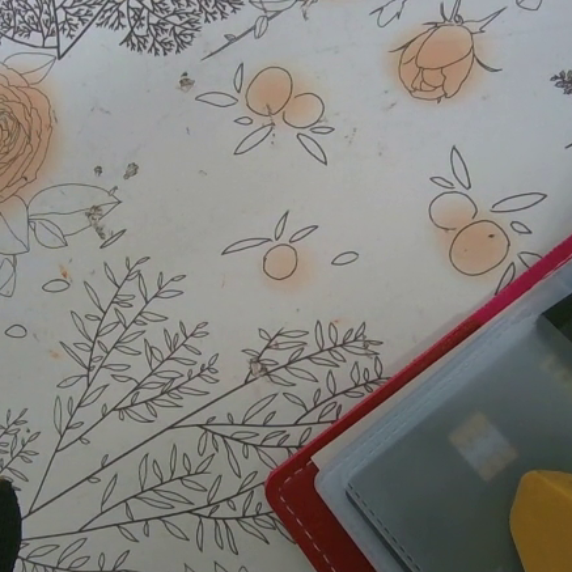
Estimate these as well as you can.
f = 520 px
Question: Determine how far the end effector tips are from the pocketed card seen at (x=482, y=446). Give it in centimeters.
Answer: roughly 4.3 cm

